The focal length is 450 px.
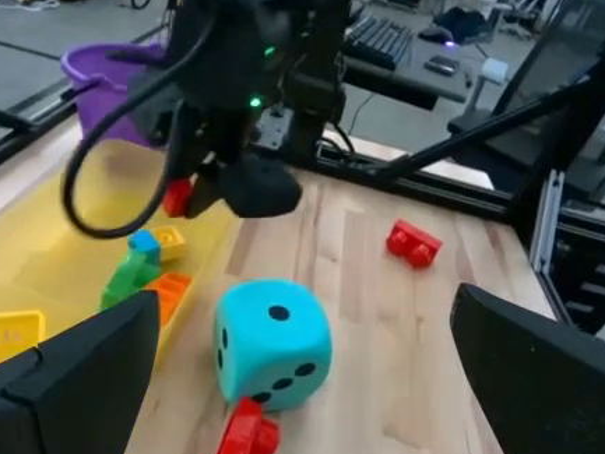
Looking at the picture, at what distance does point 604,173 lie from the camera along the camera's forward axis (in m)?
1.85

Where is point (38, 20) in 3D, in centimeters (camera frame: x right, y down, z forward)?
(-219.8, -172.4, 357.3)

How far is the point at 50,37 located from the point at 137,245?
3.75m

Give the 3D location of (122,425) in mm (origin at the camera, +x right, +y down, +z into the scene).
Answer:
(-34, 38, 83)

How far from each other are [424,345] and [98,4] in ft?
16.23

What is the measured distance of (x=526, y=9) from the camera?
3.92 metres

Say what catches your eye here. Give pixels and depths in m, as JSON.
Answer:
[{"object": "teal die", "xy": [273, 342], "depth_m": 0.332}]

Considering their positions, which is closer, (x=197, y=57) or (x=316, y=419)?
(x=197, y=57)

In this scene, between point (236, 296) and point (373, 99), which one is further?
point (373, 99)

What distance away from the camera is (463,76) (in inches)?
46.67

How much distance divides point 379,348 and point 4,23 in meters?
4.18

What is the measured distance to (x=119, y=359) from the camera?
0.08 meters

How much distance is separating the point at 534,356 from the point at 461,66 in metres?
1.31

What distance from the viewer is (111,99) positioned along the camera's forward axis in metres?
0.50

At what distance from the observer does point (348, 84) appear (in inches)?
43.61

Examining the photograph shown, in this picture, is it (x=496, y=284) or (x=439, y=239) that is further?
(x=439, y=239)

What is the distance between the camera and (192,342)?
0.41 metres

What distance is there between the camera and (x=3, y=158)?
54.6 centimetres
